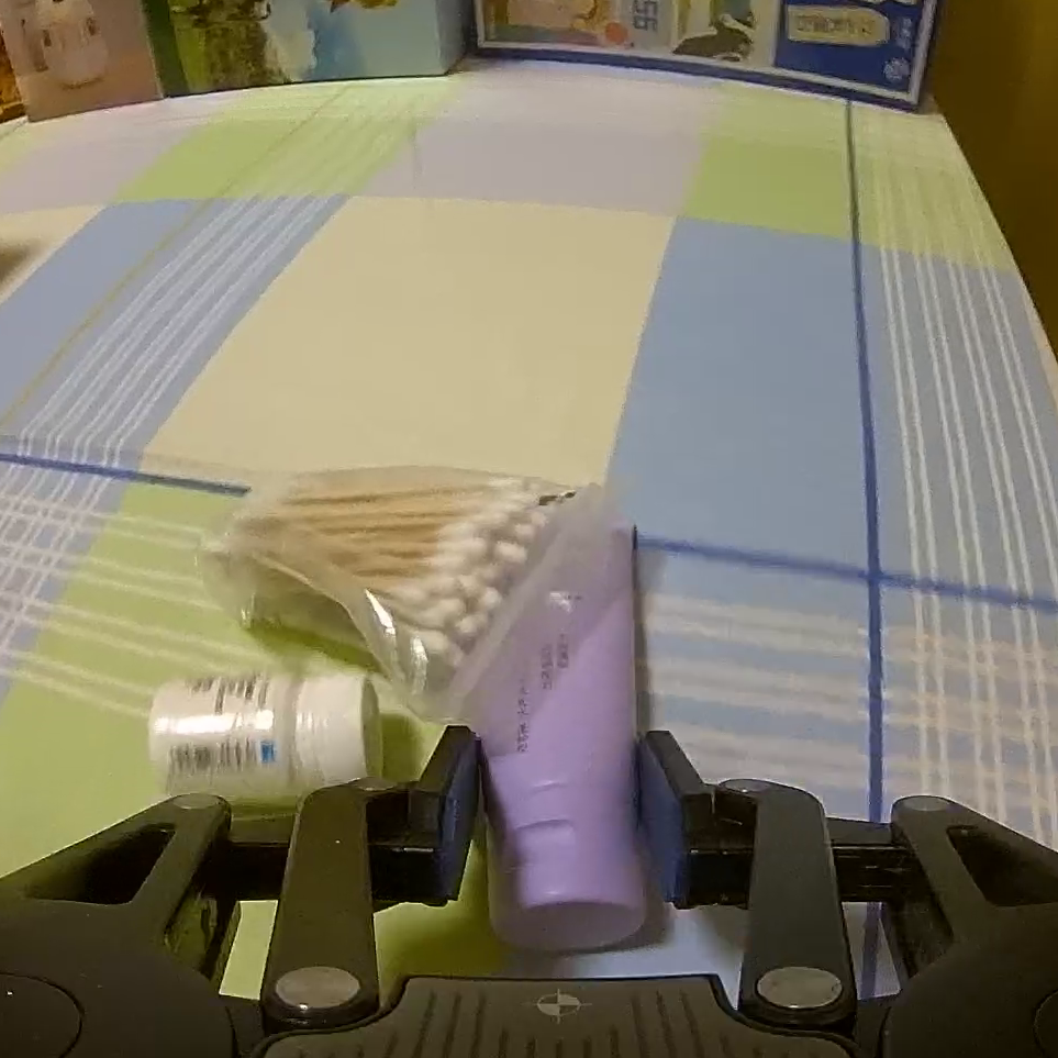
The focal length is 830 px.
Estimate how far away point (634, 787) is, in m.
0.137
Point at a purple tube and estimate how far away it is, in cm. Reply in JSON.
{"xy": [549, 717], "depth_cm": 14.0}
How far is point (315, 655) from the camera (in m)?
0.195
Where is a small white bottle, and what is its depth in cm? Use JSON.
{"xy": [238, 737], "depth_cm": 15.6}
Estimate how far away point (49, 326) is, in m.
0.291
